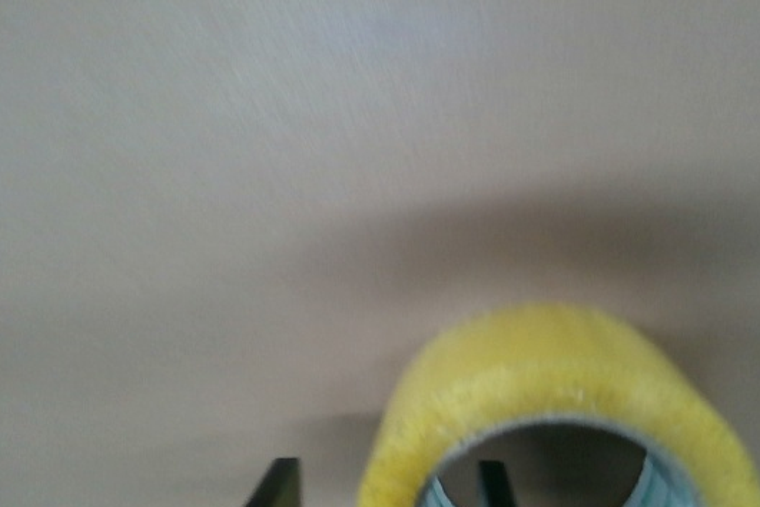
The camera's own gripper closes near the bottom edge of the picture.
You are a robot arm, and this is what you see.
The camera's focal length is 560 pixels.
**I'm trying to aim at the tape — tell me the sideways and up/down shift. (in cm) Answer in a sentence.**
Correction is 3.3 cm right and 4.4 cm up.

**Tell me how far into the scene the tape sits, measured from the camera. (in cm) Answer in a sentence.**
It's 13.5 cm away.

